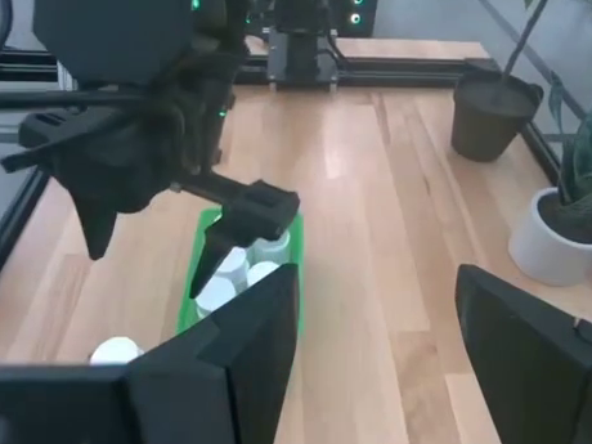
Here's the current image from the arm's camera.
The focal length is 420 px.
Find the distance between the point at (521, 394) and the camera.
7.0 centimetres.
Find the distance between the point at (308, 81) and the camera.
72.9 centimetres.
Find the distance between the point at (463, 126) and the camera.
59.2 centimetres.
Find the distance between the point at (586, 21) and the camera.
309.0 centimetres.
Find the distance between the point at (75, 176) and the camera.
24.0 centimetres.
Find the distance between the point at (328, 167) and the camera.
61.5 centimetres.
